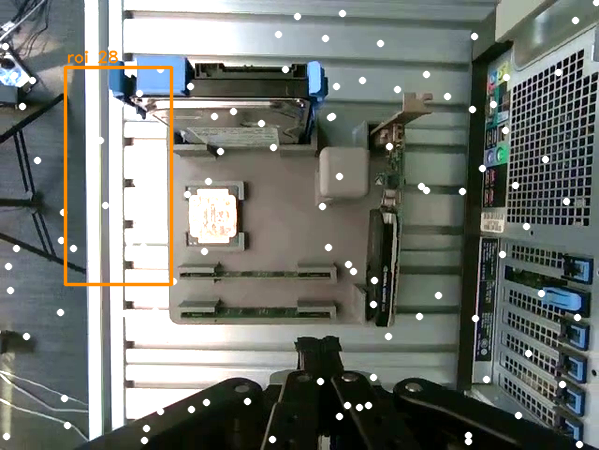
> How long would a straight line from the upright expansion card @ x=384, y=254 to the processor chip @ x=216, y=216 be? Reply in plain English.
About 15.3 cm apart.
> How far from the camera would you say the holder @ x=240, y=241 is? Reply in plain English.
It's roughly 34.0 cm from the lens.
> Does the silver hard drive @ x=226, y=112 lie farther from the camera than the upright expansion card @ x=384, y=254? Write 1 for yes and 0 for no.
0
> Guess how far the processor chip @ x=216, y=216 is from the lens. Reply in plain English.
I'd estimate 33.6 cm.
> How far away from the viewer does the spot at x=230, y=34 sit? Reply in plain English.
It's 34.8 cm away.
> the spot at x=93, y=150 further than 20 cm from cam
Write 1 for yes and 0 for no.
1
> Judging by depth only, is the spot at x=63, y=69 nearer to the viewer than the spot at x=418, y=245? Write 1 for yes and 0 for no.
0
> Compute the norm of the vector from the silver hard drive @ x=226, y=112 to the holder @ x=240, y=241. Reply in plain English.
The distance is about 14.8 cm.
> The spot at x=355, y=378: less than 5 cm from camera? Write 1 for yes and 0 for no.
0
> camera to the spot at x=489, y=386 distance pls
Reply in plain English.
The camera is 34.7 cm from the spot at x=489, y=386.
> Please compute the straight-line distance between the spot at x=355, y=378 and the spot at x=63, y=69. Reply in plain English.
142.3 cm or so.
